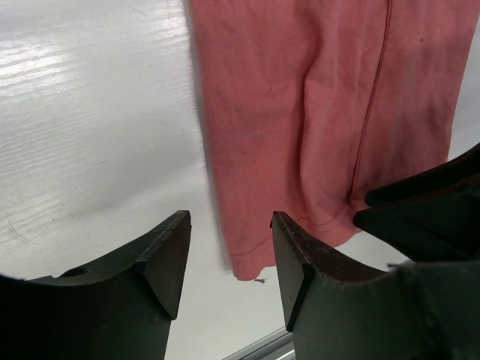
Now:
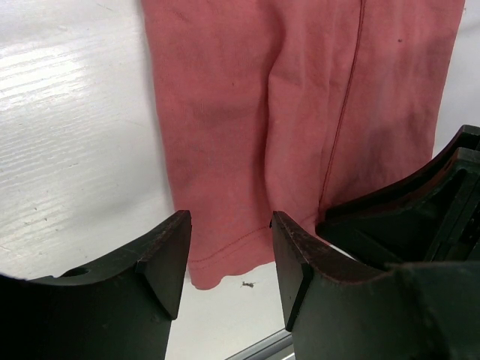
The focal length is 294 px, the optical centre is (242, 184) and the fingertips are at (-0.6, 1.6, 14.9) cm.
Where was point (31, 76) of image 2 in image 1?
[65, 76]
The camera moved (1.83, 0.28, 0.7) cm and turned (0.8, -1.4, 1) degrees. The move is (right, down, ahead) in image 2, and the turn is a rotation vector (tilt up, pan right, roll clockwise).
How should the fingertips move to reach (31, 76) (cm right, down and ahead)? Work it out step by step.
In image 1: (65, 76)
Lens distortion: small
With the camera's turn undone = (65, 76) rotated by (-0.8, 1.4, -1) degrees = (74, 85)
Shift in x = 74 - 31 = 43 px
Pixels from centre = 74 - 242 = -168 px
Depth = (focal length * move right - pixels from centre * move ahead) / shift = (294 * 1.83 - (-168) * 0.7) / 43 = (538.02 - (-117.6)) / 43 = 655.62 / 43 = 15.2 cm
Right of the camera = (x - centre x) * depth / focal length = (31 - 242) * 15.2 / 294 = -10.9 cm
Down from the camera = (y - centre y) * depth / focal length = (76 - 184) * 15.2 / 294 = -5.6 cm
From the fingertips = (right, down, depth) - fingertips = (-10.9, -5.6, 15.2) - (-0.6, 1.6, 14.9) = (-10.3, -7.2, 0.3) cm
Between the fingers? no
